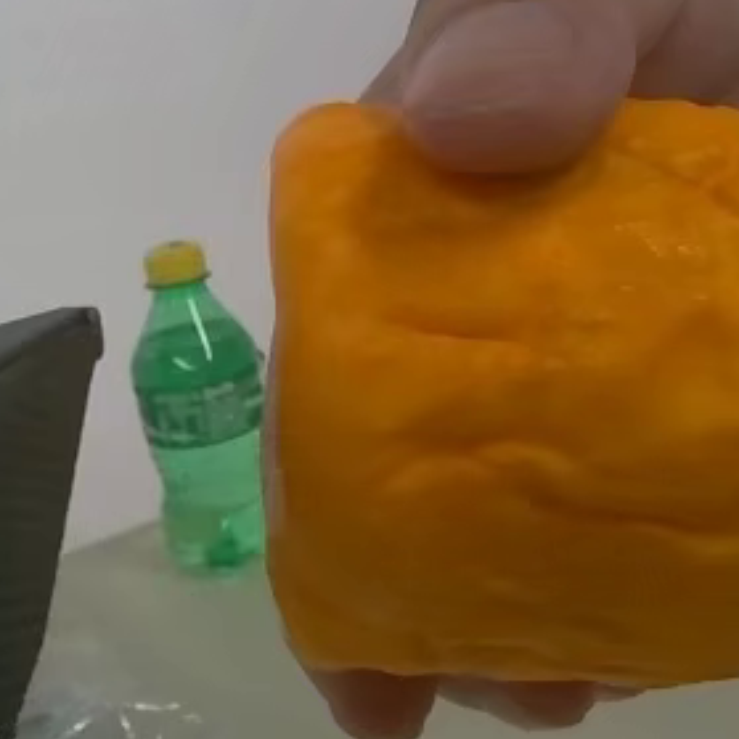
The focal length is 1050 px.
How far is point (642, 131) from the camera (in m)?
0.096
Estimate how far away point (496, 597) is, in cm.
8.7
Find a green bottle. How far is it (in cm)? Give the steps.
Position in the image: (197, 388)
Edge pixels: (198, 245), (198, 570)
Span in the image = 570 − 245 = 325 px
Actual span ≈ 16.5 cm
Depth = focal length × actual span / span in the image = 1050 × 16.5 / 325 = 53.3 cm
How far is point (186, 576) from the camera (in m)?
0.532
